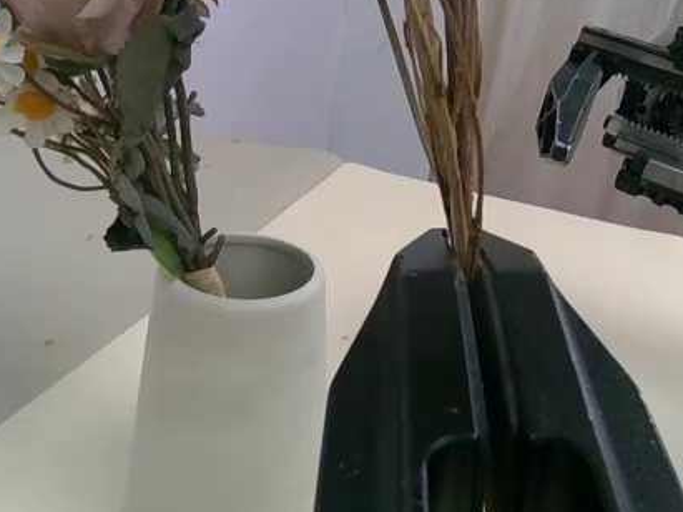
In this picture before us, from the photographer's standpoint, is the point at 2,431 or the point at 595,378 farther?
the point at 2,431

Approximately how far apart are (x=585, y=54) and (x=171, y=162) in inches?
5.73

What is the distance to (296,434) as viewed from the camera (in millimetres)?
249

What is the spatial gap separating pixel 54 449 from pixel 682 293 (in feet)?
1.727

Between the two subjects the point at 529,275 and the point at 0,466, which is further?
the point at 0,466

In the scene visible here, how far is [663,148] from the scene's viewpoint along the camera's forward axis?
22.3cm

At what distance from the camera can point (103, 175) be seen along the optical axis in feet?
0.680

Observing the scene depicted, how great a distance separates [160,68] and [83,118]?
2.8cm

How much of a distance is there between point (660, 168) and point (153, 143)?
17.1 centimetres

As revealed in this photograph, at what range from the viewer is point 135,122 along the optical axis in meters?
0.190

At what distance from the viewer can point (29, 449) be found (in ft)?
1.126

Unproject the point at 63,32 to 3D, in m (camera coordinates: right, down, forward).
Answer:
(-0.070, -0.057, 0.165)

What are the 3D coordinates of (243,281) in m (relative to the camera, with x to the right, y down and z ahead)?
(-0.037, 0.010, 0.259)

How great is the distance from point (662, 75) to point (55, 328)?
1.265ft

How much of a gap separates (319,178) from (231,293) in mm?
515

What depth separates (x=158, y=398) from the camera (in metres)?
0.241

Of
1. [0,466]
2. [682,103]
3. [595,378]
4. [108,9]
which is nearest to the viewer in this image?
[595,378]

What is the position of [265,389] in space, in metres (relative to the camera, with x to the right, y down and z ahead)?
(-0.026, 0.046, 0.232)

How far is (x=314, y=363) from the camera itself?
0.250m

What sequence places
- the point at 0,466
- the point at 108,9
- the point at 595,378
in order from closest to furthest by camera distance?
1. the point at 595,378
2. the point at 108,9
3. the point at 0,466

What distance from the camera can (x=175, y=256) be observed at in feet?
0.732

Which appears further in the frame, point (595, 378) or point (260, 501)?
point (260, 501)

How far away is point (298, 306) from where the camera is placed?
0.231 meters
